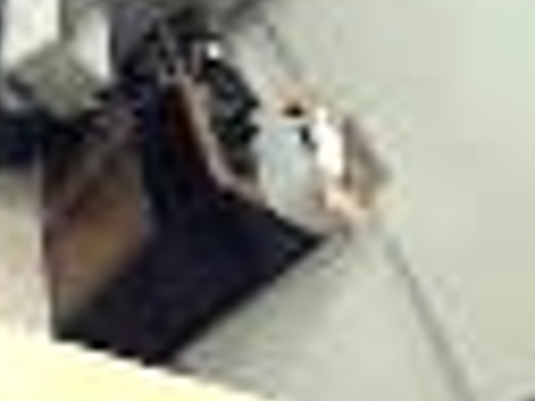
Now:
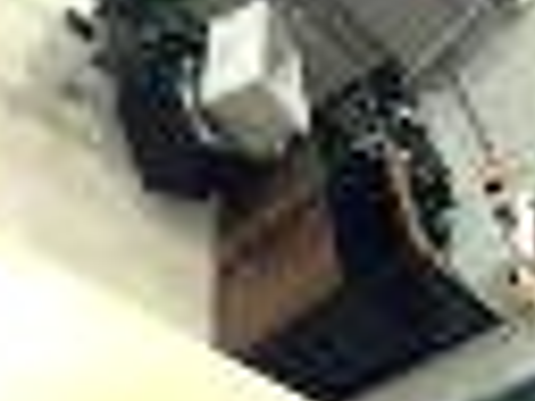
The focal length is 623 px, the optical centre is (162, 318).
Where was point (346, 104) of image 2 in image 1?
[148, 51]
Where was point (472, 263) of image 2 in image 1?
[282, 190]
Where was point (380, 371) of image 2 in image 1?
[209, 313]
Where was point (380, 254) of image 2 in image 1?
[184, 191]
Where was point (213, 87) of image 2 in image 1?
[12, 53]
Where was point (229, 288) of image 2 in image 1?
[57, 253]
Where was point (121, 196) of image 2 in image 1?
out of view
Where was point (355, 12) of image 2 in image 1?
out of view
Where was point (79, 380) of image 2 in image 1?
out of view
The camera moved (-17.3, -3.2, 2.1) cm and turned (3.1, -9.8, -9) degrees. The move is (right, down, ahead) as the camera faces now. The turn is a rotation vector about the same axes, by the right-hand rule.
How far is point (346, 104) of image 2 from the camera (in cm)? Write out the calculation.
Same point in image 1: (148, 51)
Lens distortion: too large to triangulate
Depth ≈ 191.8 cm
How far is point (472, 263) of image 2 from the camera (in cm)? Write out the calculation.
Same point in image 1: (282, 190)
Lens distortion: too large to triangulate
Depth ≈ 145.6 cm
